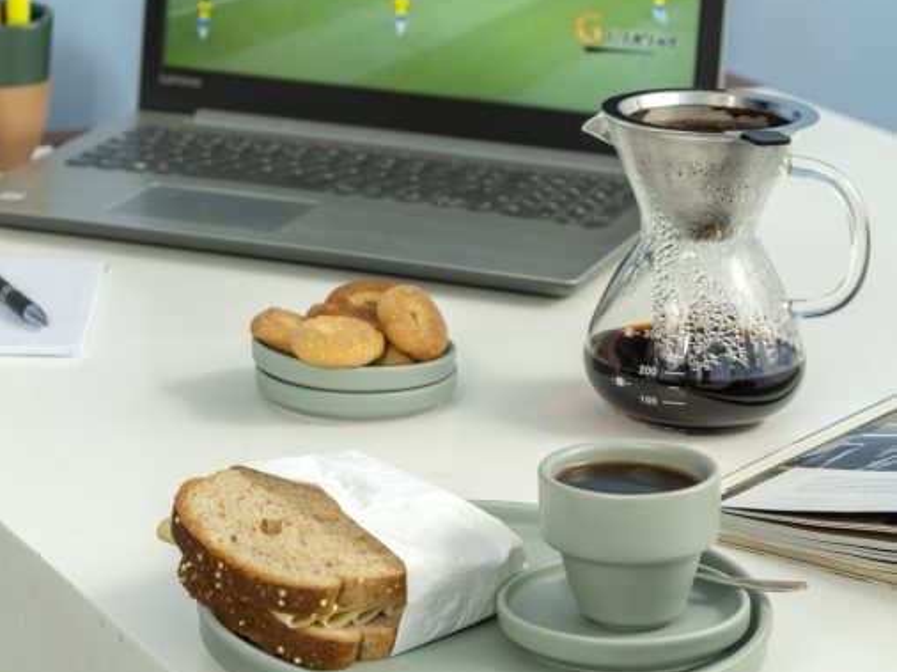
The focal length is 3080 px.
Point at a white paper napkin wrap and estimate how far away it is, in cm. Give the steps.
Location: (419, 539)
Endpoints: (250, 460), (495, 601)
Size in the image = √((495 − 250)² + (601 − 460)²) = 283 px
Physical size ≈ 11.6 cm
Distance = focal length × physical size ÷ size in the image = 3080 × 11.6 ÷ 283 = 126.2 cm
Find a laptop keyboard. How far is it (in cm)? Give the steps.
Location: (360, 174)
Endpoints: (66, 158), (626, 201)
Size in the image = √((626 − 66)² + (201 − 158)²) = 562 px
Physical size ≈ 34.2 cm
Distance = focal length × physical size ÷ size in the image = 3080 × 34.2 ÷ 562 = 187.4 cm
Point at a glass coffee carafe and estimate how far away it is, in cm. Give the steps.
Location: (706, 259)
Endpoints: (692, 426), (722, 93)
Size in the image = √((722 − 692)² + (426 − 93)²) = 334 px
Physical size ≈ 15.9 cm
Distance = focal length × physical size ÷ size in the image = 3080 × 15.9 ÷ 334 = 146.6 cm
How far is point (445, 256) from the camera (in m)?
1.687
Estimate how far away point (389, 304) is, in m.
1.501
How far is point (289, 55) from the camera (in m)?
1.994
